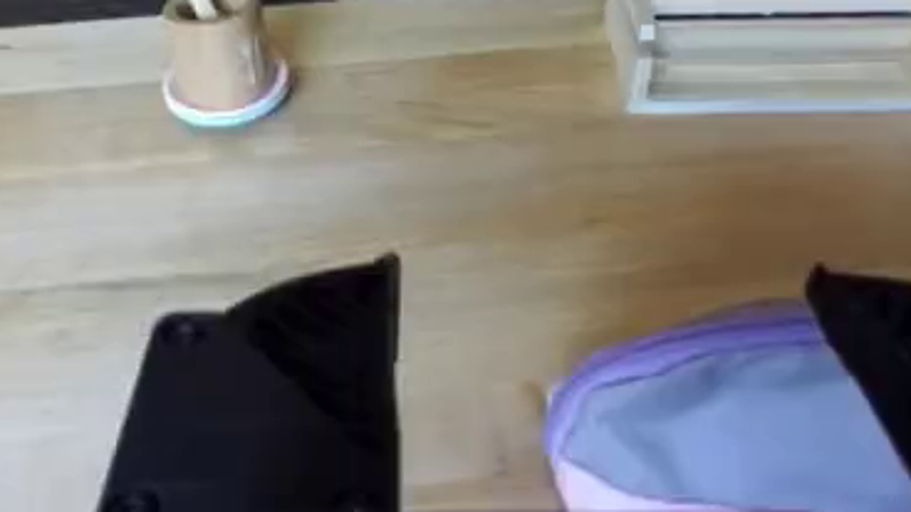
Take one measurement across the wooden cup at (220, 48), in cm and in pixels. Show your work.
Real span ≈ 5.2 cm
Opposite edges: (172, 54), (266, 43)
Span in pixels = √((266 − 172)² + (54 − 43)²) = 95 px
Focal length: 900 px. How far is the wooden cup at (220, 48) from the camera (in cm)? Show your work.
Depth = focal length × real span / span in pixels = 900 × 5.2 / 95 = 49.3 cm
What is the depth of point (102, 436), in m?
0.39
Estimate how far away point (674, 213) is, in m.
0.46
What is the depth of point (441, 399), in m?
0.40
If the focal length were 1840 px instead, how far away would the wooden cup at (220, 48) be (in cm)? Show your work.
Depth = focal length × real span / span in pixels = 1840 × 5.2 / 95 = 100.7 cm
